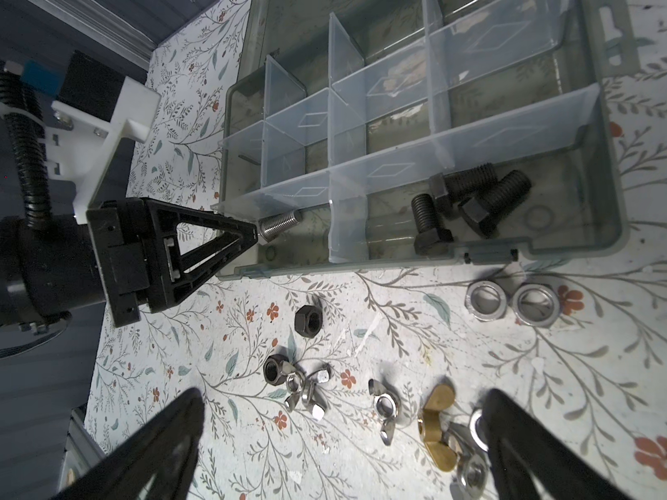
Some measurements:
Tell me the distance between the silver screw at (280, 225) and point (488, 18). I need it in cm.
It comes to 21.7 centimeters.

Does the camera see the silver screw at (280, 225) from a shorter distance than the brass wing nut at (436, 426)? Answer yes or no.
no

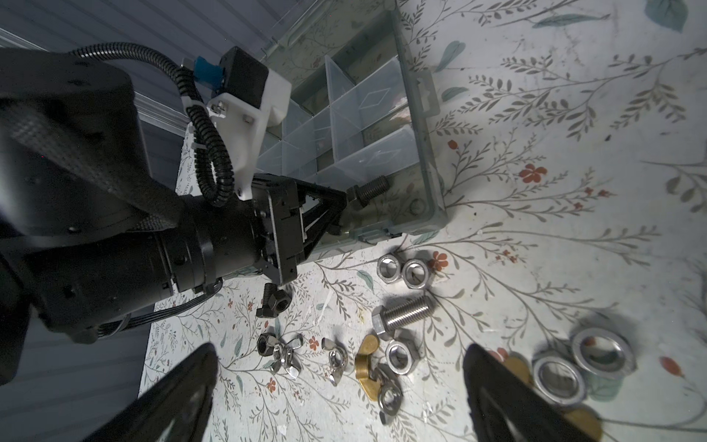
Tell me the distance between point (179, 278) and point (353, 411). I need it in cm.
It comes to 19.4 centimeters.

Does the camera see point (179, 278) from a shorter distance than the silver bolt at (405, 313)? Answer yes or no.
yes

